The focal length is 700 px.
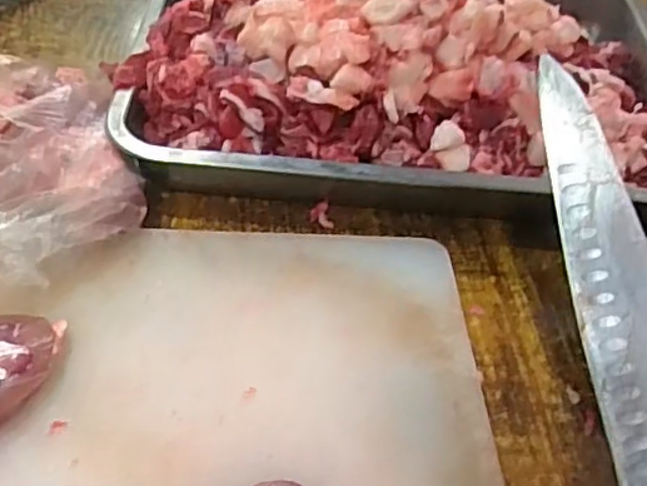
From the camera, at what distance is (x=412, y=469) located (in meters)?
0.324

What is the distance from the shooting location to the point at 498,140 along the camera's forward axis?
466 millimetres

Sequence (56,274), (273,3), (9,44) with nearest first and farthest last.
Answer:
(56,274) < (273,3) < (9,44)

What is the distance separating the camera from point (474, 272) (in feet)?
1.433

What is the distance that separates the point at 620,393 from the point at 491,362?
0.107 meters

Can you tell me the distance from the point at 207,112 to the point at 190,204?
5.9cm

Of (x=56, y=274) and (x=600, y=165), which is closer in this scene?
(x=600, y=165)

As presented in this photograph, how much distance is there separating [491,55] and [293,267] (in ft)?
0.629

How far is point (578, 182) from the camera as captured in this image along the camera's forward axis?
12.37 inches

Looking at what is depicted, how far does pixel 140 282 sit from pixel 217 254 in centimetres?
4.8

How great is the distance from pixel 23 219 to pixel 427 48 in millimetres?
258

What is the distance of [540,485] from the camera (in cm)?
33.7

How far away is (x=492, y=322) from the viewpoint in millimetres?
407

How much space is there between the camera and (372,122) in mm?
444

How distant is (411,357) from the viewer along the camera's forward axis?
1.216 feet

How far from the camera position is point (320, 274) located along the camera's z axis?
401 mm

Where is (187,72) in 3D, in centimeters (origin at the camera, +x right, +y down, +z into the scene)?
(-8.9, -10.9, 45.9)

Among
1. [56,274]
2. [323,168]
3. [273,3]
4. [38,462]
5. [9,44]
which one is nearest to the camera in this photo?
[38,462]

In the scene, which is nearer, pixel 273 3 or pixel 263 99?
pixel 263 99

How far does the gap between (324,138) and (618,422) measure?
0.787 feet

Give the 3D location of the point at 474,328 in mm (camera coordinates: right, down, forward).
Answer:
(87, 50, 402)

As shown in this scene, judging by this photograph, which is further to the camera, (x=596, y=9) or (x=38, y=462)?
(x=596, y=9)

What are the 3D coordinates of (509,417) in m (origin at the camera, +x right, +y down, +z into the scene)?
(0.098, 0.092, 0.363)
